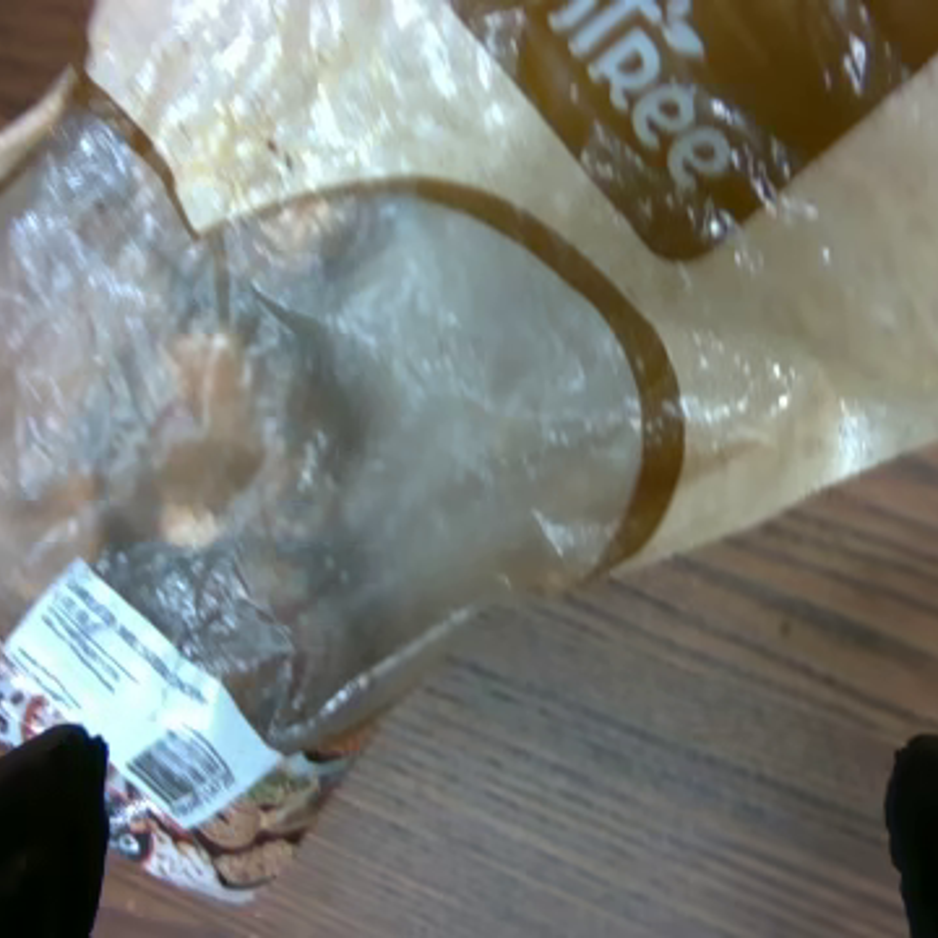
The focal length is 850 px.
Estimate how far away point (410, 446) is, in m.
0.133
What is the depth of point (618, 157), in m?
0.119
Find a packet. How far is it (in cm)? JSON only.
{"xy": [418, 298], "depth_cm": 12.4}
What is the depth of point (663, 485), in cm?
12.9
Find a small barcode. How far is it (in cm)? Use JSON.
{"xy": [181, 769], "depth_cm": 15.0}
